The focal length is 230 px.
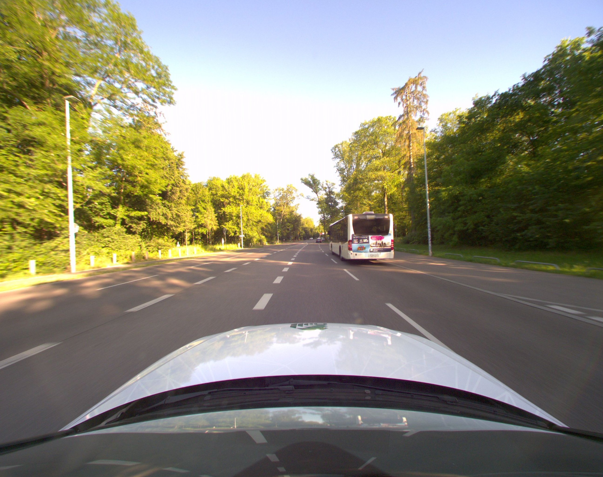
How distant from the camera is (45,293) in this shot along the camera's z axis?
6909 millimetres

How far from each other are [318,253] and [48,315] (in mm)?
19863

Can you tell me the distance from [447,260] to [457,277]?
749 cm

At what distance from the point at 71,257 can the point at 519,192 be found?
96.4 feet

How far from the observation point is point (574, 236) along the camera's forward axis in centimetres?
1420

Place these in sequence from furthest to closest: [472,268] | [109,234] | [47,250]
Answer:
[109,234] → [47,250] → [472,268]

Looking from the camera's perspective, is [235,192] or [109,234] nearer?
[109,234]

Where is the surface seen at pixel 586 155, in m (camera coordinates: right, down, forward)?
(13.17, -3.78, 10.58)

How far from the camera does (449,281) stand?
7.66 meters

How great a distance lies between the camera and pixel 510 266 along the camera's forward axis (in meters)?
10.9

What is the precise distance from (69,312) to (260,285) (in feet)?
14.6

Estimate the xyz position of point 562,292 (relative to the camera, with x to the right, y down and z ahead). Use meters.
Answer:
(6.66, 1.42, 5.85)

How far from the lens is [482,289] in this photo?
21.1 ft

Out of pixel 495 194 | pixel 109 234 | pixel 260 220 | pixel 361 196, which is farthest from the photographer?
pixel 361 196

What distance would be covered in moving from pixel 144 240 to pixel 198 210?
2622 centimetres

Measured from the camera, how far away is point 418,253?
19.8 m

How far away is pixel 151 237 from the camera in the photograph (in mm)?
26725

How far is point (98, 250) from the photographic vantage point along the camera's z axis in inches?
650

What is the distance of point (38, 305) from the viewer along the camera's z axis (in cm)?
557

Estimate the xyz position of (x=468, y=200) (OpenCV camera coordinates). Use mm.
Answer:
(15150, -3323, 20940)

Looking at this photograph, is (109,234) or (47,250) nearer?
(47,250)

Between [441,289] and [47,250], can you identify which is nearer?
[441,289]

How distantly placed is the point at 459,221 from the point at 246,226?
38.4 metres
